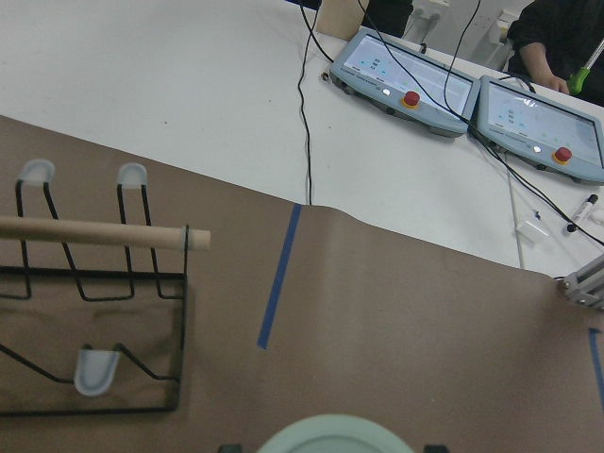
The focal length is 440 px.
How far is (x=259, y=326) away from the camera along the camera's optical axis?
445mm

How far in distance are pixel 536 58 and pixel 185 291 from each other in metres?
1.47

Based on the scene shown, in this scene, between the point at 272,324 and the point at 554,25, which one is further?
the point at 554,25

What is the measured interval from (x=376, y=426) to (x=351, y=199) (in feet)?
1.84

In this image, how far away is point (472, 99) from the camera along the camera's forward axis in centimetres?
93.6

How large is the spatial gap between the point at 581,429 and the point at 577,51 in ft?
4.46

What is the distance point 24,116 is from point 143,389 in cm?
50.3

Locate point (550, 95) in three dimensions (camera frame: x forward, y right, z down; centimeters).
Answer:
(109.0, 61.8, -33.2)

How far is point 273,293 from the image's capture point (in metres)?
0.47

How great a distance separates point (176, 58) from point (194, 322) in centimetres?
59.4

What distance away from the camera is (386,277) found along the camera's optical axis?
51.9cm

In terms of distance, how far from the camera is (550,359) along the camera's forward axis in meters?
0.51

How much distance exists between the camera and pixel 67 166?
19.65 inches

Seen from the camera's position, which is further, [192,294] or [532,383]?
[532,383]

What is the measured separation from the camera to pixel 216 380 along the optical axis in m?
0.40

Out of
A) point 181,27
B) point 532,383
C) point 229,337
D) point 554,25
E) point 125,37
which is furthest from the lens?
point 554,25

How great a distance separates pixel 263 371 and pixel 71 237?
22.8 centimetres

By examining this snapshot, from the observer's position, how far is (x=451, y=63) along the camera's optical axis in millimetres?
1025

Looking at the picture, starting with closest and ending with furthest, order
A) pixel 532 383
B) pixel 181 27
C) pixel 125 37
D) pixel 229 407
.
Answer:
1. pixel 229 407
2. pixel 532 383
3. pixel 125 37
4. pixel 181 27

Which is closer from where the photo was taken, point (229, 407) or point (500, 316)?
point (229, 407)

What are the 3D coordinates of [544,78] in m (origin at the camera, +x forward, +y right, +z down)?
(1.410, 0.778, -0.484)

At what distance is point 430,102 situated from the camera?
2.938 ft

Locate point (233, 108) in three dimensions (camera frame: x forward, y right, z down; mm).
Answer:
(789, -124, -218)
